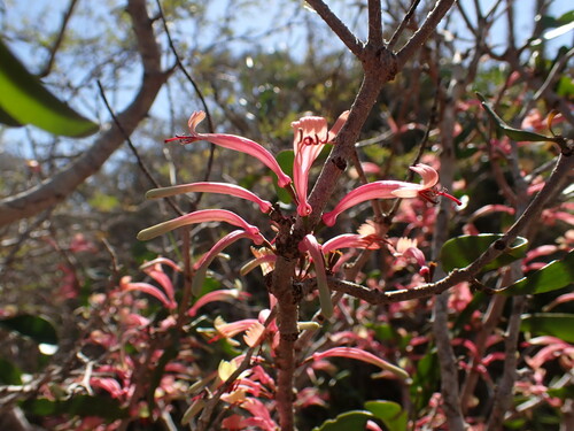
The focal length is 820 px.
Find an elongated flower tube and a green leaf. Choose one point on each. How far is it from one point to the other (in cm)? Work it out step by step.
Elongated flower tube: at (392, 192), depth ≈ 23.9 cm
Green leaf: at (77, 407), depth ≈ 36.9 cm
Gap across the image ≈ 15.5 cm
Depth gap = 36.9 − 23.9 = 13.0 cm
Straight-line distance = √(gap across the image² + depth gap²) = √(15.5² + 13.0²) = 20.2 cm
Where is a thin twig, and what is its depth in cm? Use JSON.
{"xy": [134, 149], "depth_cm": 31.9}
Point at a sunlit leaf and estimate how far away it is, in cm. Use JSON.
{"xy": [475, 248], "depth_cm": 26.7}
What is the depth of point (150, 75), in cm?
42.4
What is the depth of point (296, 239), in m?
0.230
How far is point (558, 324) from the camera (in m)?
0.340
